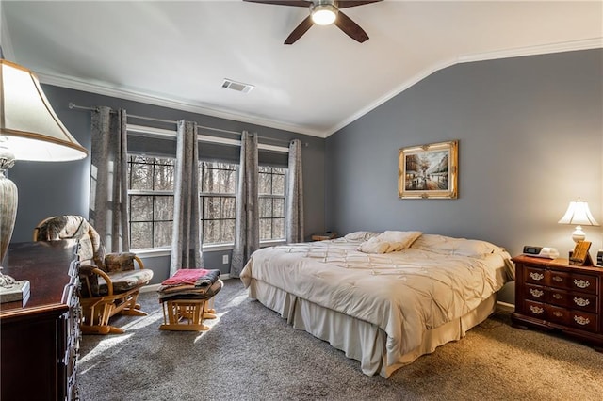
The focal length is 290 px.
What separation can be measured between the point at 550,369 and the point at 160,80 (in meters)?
4.73

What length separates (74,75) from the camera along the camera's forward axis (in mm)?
3320

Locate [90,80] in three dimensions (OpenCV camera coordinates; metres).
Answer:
(-2.51, -1.43, 3.43)

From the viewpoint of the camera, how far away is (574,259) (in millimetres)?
2631

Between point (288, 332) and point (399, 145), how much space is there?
320cm

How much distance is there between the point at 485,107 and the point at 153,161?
4.47 meters

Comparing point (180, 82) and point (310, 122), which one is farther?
point (310, 122)

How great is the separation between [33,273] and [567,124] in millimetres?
4415

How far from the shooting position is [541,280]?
108 inches

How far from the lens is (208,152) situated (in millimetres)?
4398

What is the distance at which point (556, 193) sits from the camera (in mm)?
3086

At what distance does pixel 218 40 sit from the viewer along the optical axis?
296 centimetres

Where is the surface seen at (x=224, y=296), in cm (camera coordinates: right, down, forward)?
(-98, 124, 369)

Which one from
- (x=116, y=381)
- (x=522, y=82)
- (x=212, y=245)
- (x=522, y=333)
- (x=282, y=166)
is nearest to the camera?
(x=116, y=381)

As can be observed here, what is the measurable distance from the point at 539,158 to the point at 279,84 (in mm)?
3228

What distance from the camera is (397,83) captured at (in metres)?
4.27

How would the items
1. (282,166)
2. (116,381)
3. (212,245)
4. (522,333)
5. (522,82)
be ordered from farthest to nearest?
(282,166)
(212,245)
(522,82)
(522,333)
(116,381)

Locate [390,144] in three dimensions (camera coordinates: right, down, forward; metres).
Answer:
(1.42, -0.90, 4.60)

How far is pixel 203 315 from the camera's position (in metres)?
2.96

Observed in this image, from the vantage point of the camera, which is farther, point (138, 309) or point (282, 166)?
point (282, 166)

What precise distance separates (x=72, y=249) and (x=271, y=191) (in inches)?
149

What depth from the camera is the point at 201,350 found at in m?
2.36

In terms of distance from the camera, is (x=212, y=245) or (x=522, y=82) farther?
(x=212, y=245)
